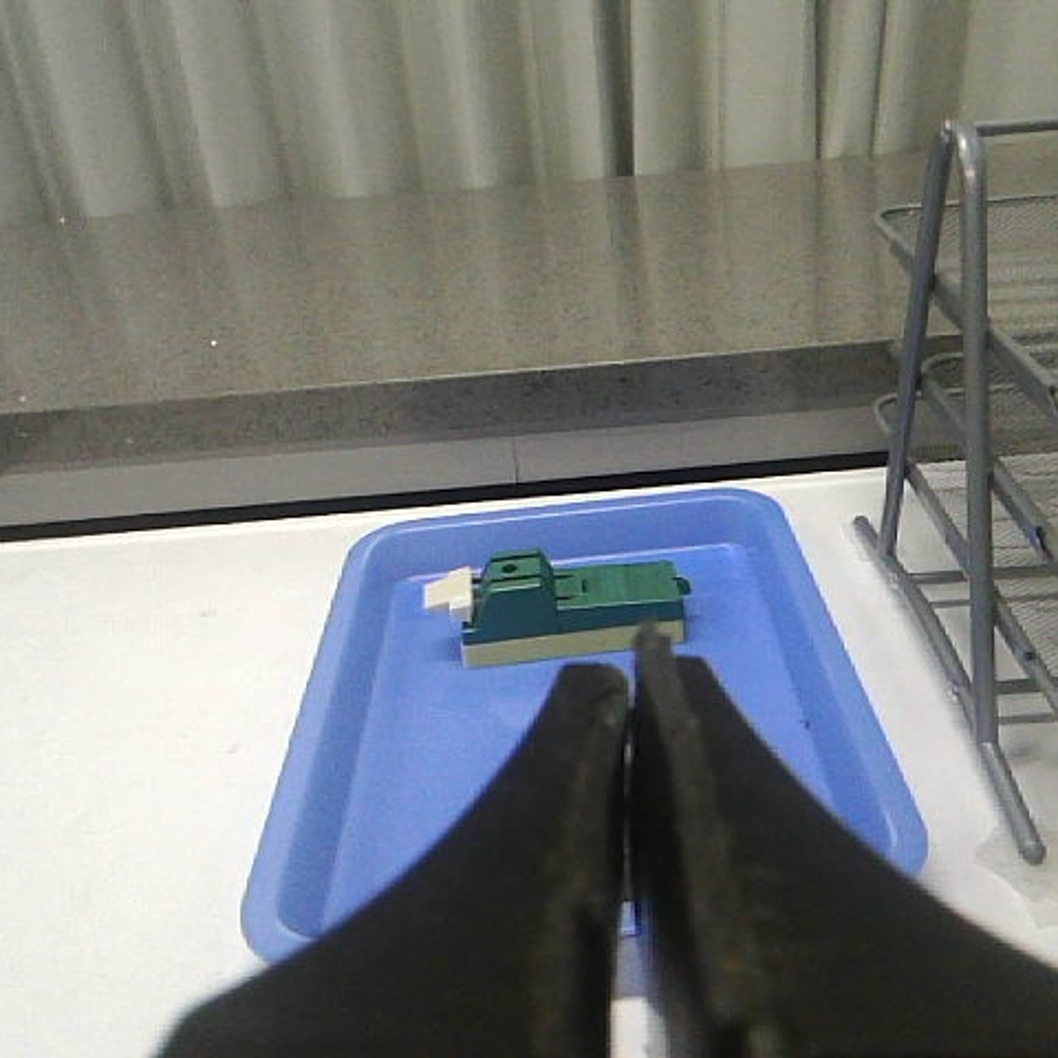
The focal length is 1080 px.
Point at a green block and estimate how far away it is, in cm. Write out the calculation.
Position in the image: (569, 607)
Edges: (471, 613), (688, 588)
Size in pixels = √((688 - 471)² + (613 - 588)²) = 218 px
Physical size ≈ 12.0 cm
Distance from the camera = focal length · physical size / size in pixels = 1080 · 12.0 / 218 = 59.4 cm
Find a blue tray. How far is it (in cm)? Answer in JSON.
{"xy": [384, 818], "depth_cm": 48.5}
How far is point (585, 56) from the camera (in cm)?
121.4
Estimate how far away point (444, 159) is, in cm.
128.8
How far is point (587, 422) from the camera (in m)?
0.745
